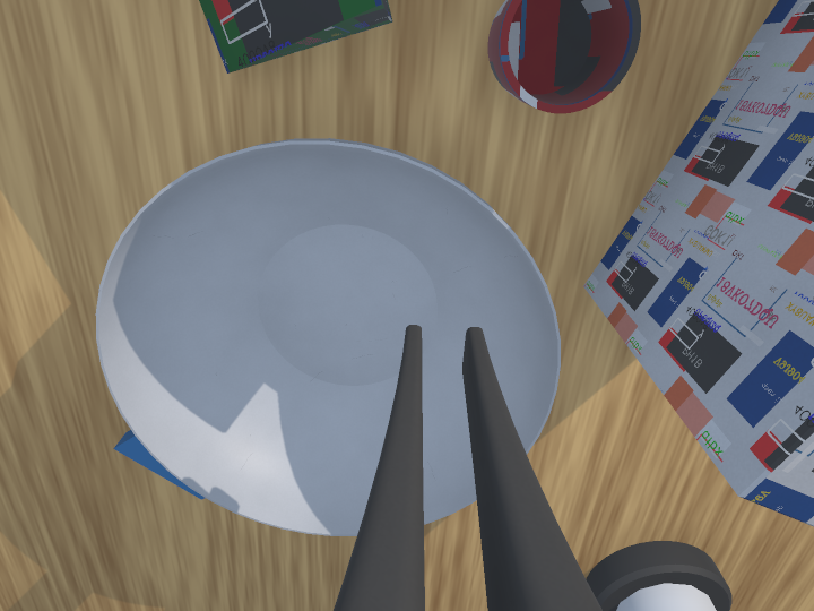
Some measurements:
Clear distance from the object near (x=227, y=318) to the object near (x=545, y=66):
0.035 metres
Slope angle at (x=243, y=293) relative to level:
32°
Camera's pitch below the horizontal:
64°
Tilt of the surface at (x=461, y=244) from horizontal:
39°
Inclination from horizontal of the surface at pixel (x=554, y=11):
0°
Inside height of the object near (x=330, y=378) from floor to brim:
0.058 metres
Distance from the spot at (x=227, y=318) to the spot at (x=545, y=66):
0.180 metres
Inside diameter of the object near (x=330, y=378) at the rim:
0.177 metres
